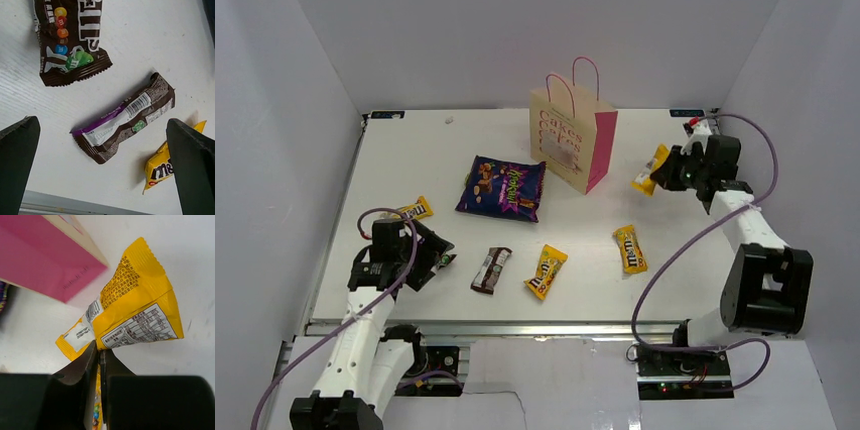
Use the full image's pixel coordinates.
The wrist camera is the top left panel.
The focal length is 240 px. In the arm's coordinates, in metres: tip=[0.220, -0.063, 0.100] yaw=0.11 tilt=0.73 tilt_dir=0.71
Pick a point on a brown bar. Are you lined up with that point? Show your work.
Brown bar: pixel (123, 120)
Spot straight below the gripper: (48, 78)
Error right in the image ≈ 0.069 m
Error up in the image ≈ -0.060 m
Image right, in the arm's axes = (cos(yaw), sin(yaw)) = (cos(0.11), sin(0.11)) = (0.994, 0.110)
Image up, in the arm's axes = (-sin(yaw), cos(yaw)) = (-0.110, 0.994)
Move = error right × image right + error up × image up = 0.069 × (0.994, 0.110) + (-0.060) × (-0.110, 0.994) = (0.075, -0.052) m
New position = tip + move = (0.220, -0.063) + (0.075, -0.052) = (0.295, -0.115) m
Length of the move = √(0.075² + (-0.052)²) = 0.091 m
Lined up (within 0.02 m)? 0.091 ≥ 0.02, so no
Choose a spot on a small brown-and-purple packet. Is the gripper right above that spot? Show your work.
Small brown-and-purple packet: pixel (70, 14)
Spot straight below the gripper: (48, 78)
Error right in the image ≈ 0.014 m
Error up in the image ≈ 0.056 m
Image right, in the arm's axes = (cos(yaw), sin(yaw)) = (cos(0.11), sin(0.11)) = (0.994, 0.110)
Image up, in the arm's axes = (-sin(yaw), cos(yaw)) = (-0.110, 0.994)
Move = error right × image right + error up × image up = 0.014 × (0.994, 0.110) + 0.056 × (-0.110, 0.994) = (0.008, 0.057) m
New position = tip + move = (0.220, -0.063) + (0.008, 0.057) = (0.228, -0.006) m
Length of the move = √(0.008² + 0.057²) = 0.058 m
Lined up (within 0.02 m)? 0.058 ≥ 0.02, so no
